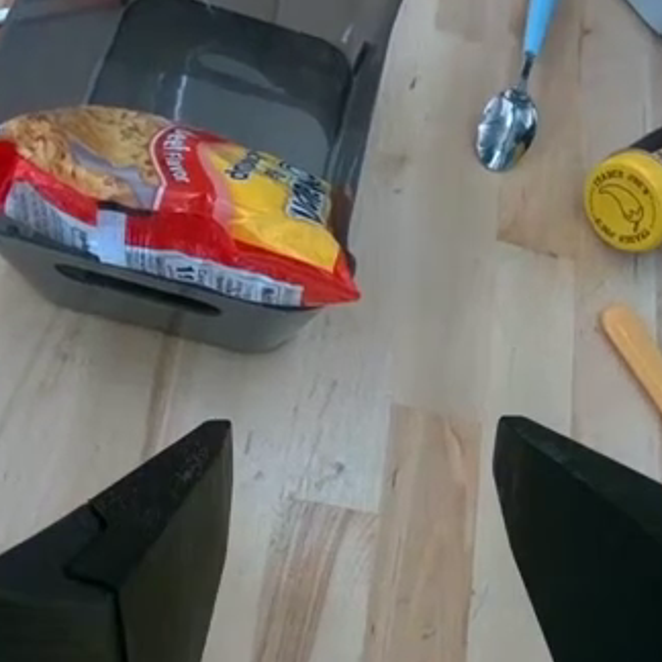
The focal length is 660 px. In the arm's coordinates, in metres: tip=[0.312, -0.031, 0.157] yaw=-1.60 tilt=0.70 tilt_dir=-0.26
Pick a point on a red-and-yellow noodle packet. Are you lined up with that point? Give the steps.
Red-and-yellow noodle packet: at (188, 209)
Where the gripper would land if lowered straight down: (253, 510)
Gap right in the picture ≈ -0.032 m
Gap up in the picture ≈ 0.076 m
Picture right, in the arm's axes = (cos(yaw), sin(yaw)) = (cos(-1.60), sin(-1.60)) = (-0.029, -1.000)
Picture up, in the arm's axes = (-sin(yaw), cos(yaw)) = (1.000, -0.029)
Move = gap right · picture right + gap up · picture up = -0.032 · (-0.029, -1.000) + 0.076 · (1.000, -0.029) = (0.077, 0.030) m
Target = tip + move = (0.312, -0.031) + (0.077, 0.030) = (0.389, -0.001) m
Distance to move = √(0.077² + 0.030²) = 0.083 m
Lined up (within 0.02 m)? 0.083 ≥ 0.02, so no
